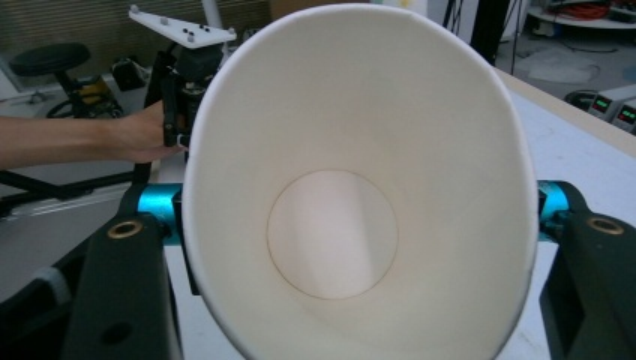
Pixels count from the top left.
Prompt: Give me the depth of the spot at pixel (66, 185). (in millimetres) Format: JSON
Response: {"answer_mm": 1477}

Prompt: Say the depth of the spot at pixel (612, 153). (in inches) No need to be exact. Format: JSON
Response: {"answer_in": 14}

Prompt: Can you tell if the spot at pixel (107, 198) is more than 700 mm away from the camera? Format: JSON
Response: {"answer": true}

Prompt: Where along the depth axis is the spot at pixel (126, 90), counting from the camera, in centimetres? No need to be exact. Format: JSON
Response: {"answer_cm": 243}

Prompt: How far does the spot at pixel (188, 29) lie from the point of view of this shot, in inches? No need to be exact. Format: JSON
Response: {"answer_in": 12}

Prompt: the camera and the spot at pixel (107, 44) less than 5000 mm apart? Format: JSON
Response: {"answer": true}

